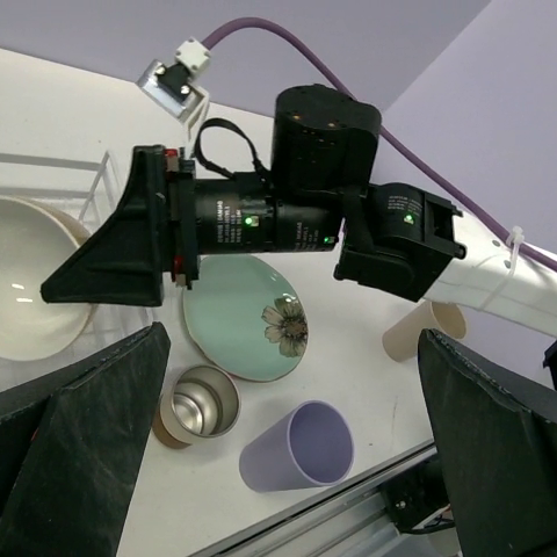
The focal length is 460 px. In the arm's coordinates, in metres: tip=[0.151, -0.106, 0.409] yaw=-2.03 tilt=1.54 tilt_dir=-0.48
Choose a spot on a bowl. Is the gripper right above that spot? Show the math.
Bowl: at (2, 244)
Going straight down, the gripper lands at: (44, 516)
Offset right in the picture ~ -0.111 m
Offset up in the picture ~ 0.143 m
Picture right, in the arm's axes = (cos(yaw), sin(yaw)) = (cos(-2.03), sin(-2.03)) = (-0.443, -0.896)
Picture up, in the arm's axes = (-sin(yaw), cos(yaw)) = (0.896, -0.443)
Move = offset right * picture right + offset up * picture up = -0.111 * (-0.443, -0.896) + 0.143 * (0.896, -0.443) = (0.177, 0.036) m
New position = tip + move = (0.151, -0.106) + (0.177, 0.036) = (0.328, -0.070) m
Distance to move = sqrt(0.177**2 + 0.036**2) = 0.181 m
Lined up (within 0.02 m)? 0.181 >= 0.02, so no
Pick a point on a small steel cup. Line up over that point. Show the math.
Small steel cup: at (201, 405)
Going straight down, the gripper lands at: (44, 516)
Offset right in the picture ~ 0.123 m
Offset up in the picture ~ 0.128 m
Picture right, in the arm's axes = (cos(yaw), sin(yaw)) = (cos(-2.03), sin(-2.03)) = (-0.443, -0.896)
Picture up, in the arm's axes = (-sin(yaw), cos(yaw)) = (0.896, -0.443)
Move = offset right * picture right + offset up * picture up = 0.123 * (-0.443, -0.896) + 0.128 * (0.896, -0.443) = (0.060, -0.167) m
New position = tip + move = (0.151, -0.106) + (0.060, -0.167) = (0.211, -0.273) m
Distance to move = sqrt(0.060**2 + (-0.167)**2) = 0.177 m
Lined up to begin with (within 0.02 m)? 0.177 >= 0.02, so no
